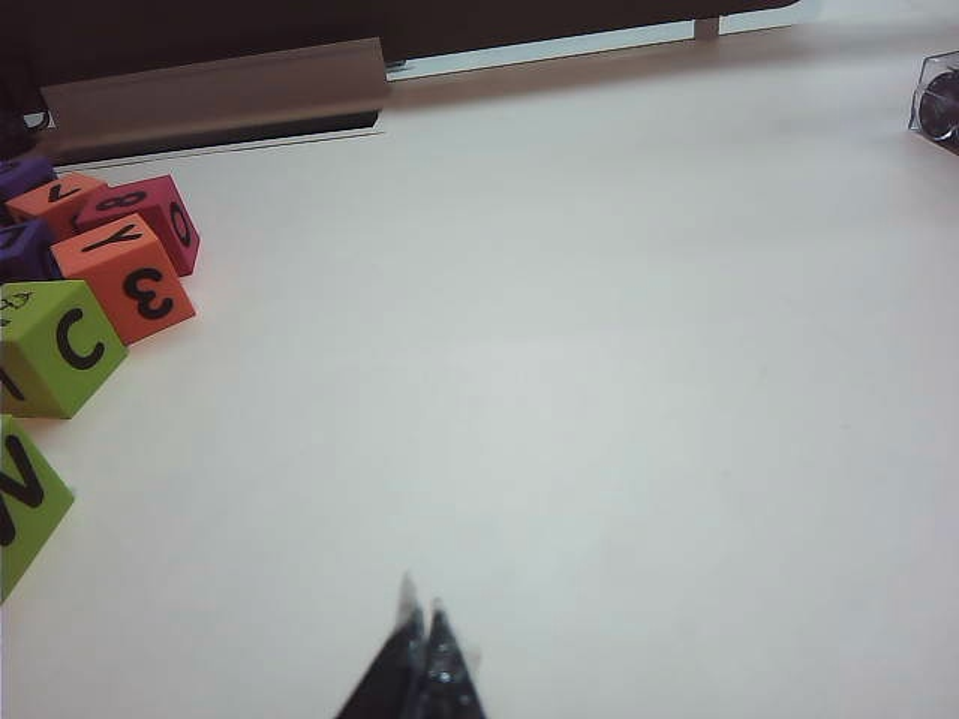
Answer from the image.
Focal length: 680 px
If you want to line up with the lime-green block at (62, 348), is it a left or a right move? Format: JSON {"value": "left"}
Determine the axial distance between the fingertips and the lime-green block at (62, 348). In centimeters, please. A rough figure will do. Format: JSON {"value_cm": 22}
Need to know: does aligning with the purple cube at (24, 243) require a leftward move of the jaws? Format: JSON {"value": true}
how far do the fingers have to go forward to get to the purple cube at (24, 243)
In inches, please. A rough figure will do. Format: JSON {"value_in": 12}
